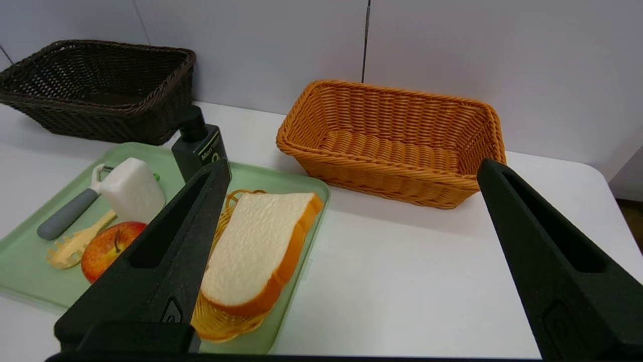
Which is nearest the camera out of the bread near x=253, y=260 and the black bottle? The bread
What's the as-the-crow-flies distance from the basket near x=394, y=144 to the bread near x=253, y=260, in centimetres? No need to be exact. 34 cm
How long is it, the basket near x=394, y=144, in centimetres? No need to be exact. 29 cm
